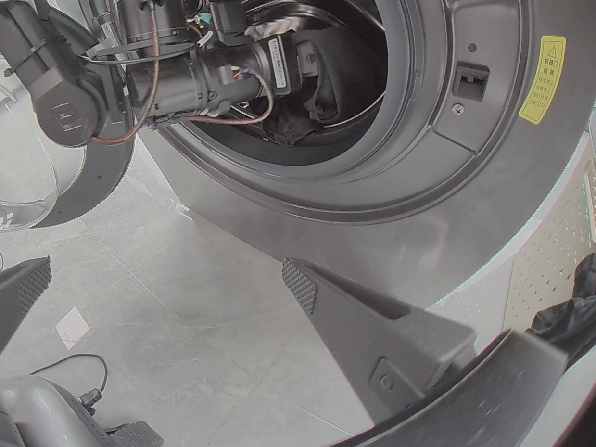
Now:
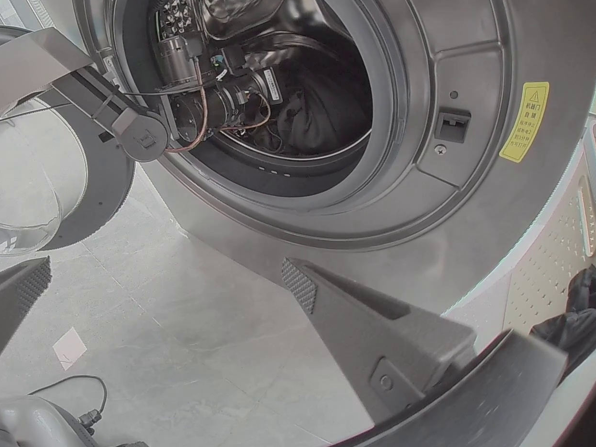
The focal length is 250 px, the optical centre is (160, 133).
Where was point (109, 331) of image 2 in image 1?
[110, 309]
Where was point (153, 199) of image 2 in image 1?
[153, 176]
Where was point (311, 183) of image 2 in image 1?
[319, 151]
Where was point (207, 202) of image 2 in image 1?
[209, 175]
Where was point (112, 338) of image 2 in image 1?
[113, 316]
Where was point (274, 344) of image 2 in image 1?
[277, 322]
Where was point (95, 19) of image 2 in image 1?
out of view
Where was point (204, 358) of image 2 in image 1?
[206, 335]
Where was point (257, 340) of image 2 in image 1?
[259, 318]
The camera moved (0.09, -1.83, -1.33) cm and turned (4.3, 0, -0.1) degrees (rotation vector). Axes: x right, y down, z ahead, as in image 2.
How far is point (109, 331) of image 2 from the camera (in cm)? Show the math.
Same point in image 1: (110, 309)
Lens distortion: too large to triangulate
Estimated depth ≈ 51.7 cm
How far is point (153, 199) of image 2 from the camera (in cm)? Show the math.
Same point in image 1: (153, 176)
Lens distortion: small
Corrected for the turn = (153, 176) rotated by (-4.3, 0, 0.1) degrees = (153, 196)
Parallax in y = 196 − 199 = -3 px, too small to triangulate
Estimated depth ≈ 85.2 cm
